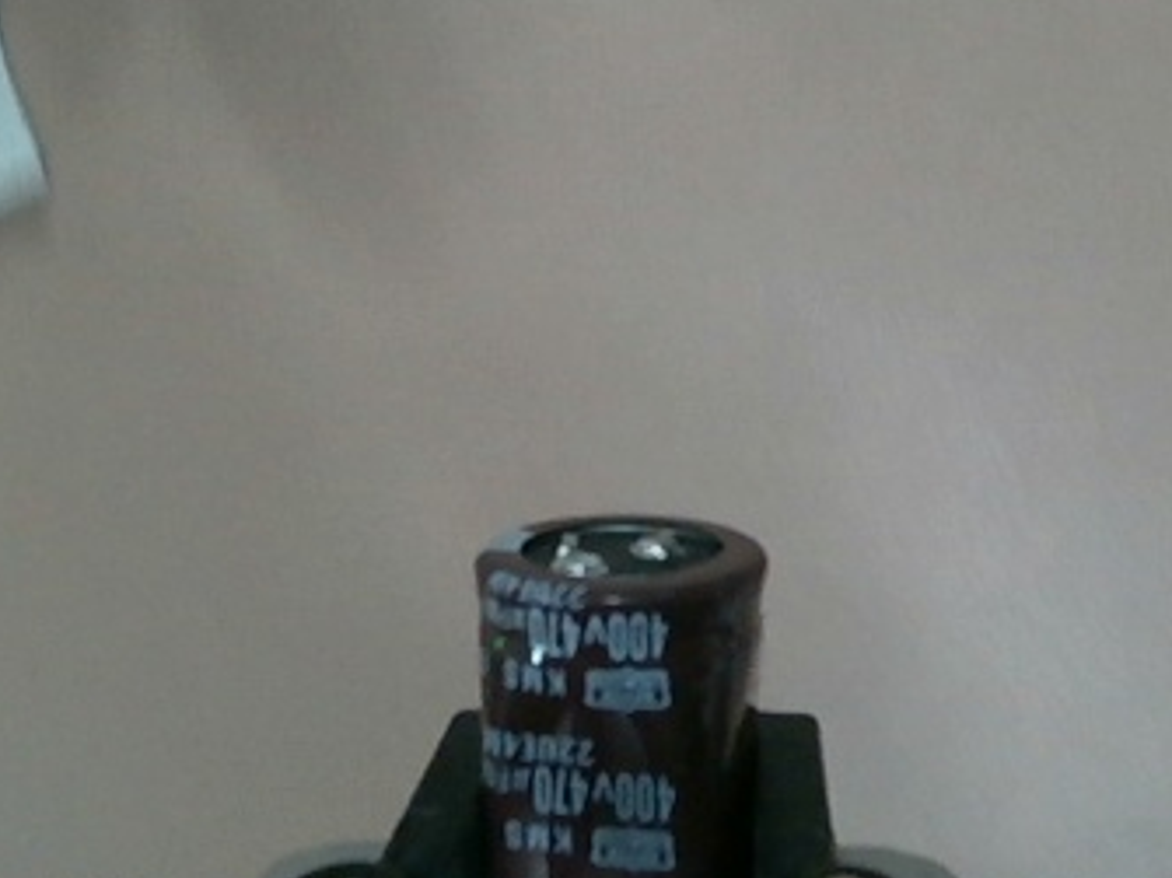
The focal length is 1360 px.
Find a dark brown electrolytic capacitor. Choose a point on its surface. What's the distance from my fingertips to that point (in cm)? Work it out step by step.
Where the fingertips would meet: at (629, 838), depth ≈ 16.4 cm
Dark brown electrolytic capacitor: at (620, 666), depth ≈ 12.6 cm
Forward = object depth − fingertip depth = 12.6 − 16.4 = -3.8 cm
Right of the fingertips ≈ 0.2 cm
Down from the fingertips ≈ -3.1 cm
Distance = √(forward² + right² + down²) = √((-3.8)² + 0.2² + (-3.1)²) = 4.9 cm
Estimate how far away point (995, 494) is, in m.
0.325
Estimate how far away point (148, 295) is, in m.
0.297
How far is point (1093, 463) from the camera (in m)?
0.325
